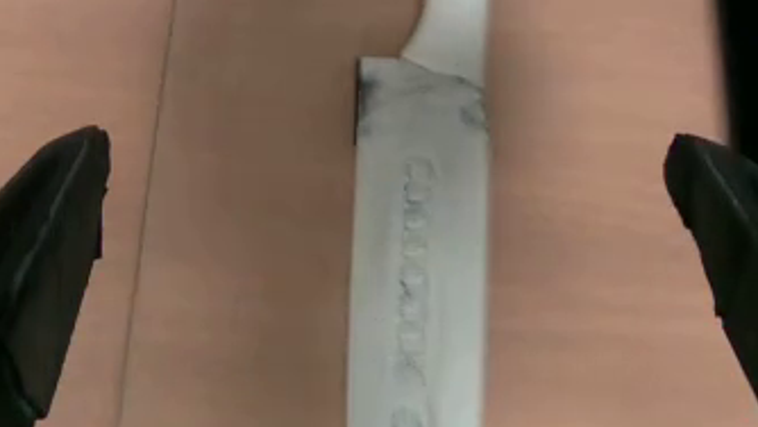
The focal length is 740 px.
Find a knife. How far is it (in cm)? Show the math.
Pixel: (423, 148)
Edge pixels: (357, 167), (486, 172)
Size in the image = √((486 - 357)² + (172 - 167)²) = 129 px
Actual size ≈ 4.3 cm
Distance = focal length · actual size / size in the image = 740 · 4.3 / 129 = 24.7 cm
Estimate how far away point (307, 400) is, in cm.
23.3
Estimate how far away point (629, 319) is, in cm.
23.7
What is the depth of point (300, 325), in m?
0.241
